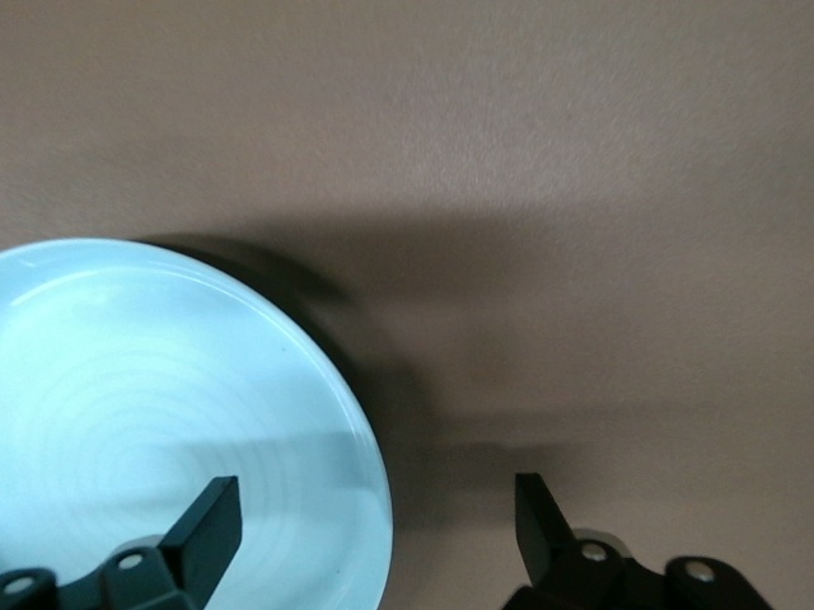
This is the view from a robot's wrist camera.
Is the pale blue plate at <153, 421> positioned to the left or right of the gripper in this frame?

Going by the photo, left.

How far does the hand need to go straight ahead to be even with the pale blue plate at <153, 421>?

I'd say 1.8cm.

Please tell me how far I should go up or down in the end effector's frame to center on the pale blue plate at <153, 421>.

Just 1.6cm up.

